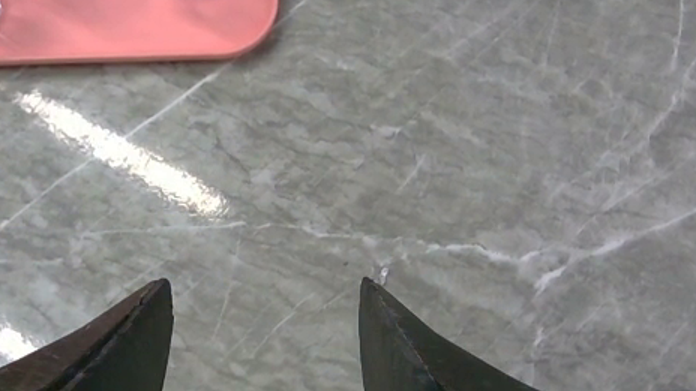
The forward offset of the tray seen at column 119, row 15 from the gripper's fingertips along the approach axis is 24.5 centimeters.
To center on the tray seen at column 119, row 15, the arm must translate left.
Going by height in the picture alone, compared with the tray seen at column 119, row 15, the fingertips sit lower.
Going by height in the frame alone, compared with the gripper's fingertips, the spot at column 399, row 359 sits lower.
